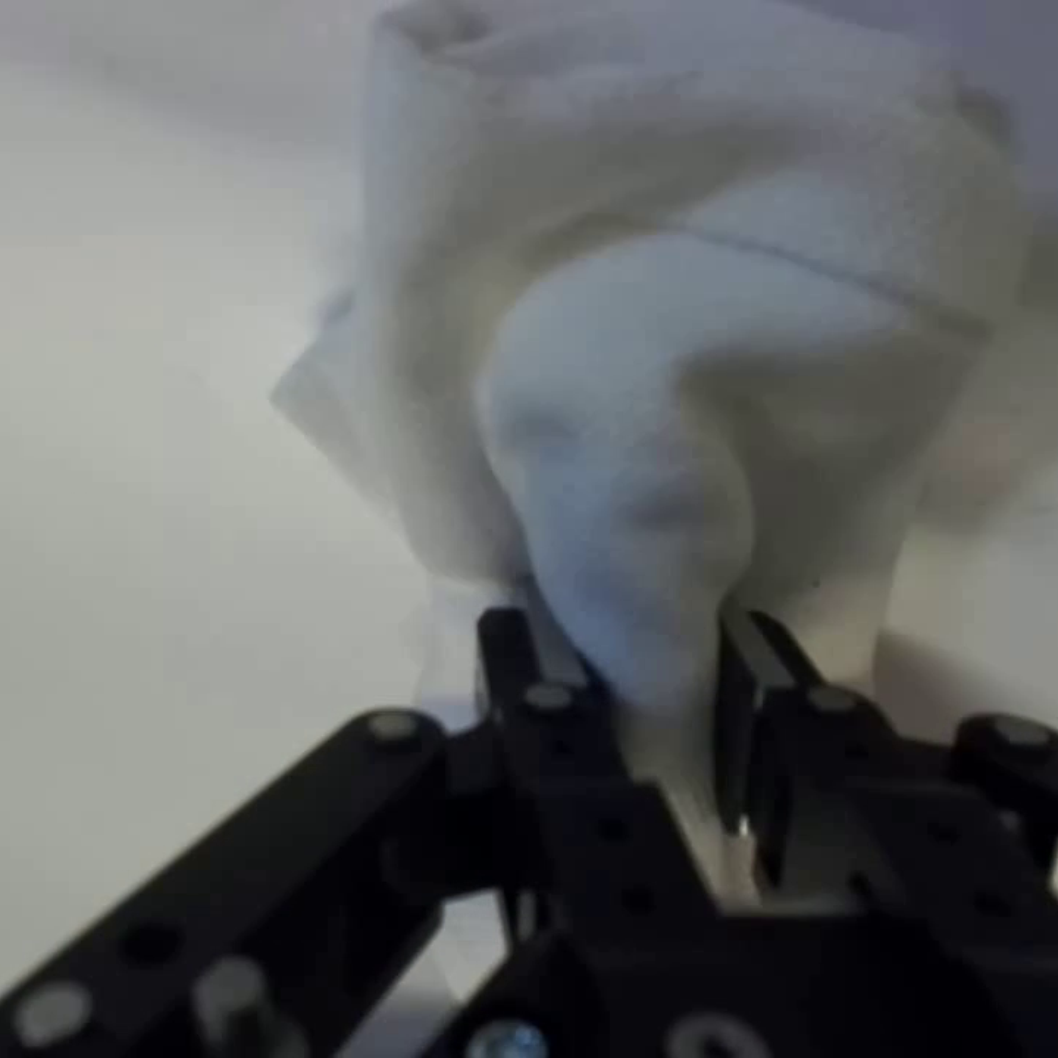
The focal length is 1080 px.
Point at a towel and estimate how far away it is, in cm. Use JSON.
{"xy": [634, 365], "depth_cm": 14.2}
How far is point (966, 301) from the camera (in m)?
0.143
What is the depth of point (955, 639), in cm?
19.8
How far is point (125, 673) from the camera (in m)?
0.249
